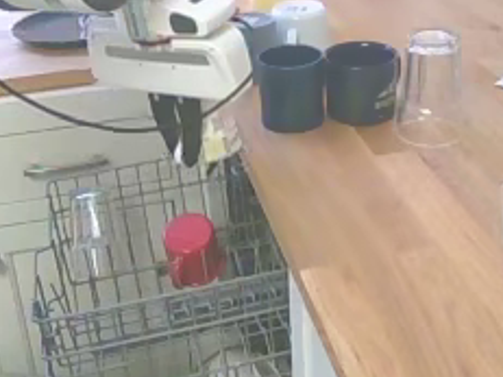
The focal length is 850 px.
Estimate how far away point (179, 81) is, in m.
0.93
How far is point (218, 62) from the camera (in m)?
0.88
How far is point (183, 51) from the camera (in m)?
0.91
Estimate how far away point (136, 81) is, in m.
0.96
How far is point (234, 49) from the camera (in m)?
0.89
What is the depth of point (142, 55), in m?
0.94
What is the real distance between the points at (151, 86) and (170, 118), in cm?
4.7
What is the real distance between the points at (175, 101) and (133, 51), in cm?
7.2
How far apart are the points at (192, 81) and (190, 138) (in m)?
0.09
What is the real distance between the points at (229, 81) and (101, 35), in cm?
16.9
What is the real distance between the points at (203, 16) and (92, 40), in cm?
16.9
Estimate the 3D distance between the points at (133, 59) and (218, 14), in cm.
12.9
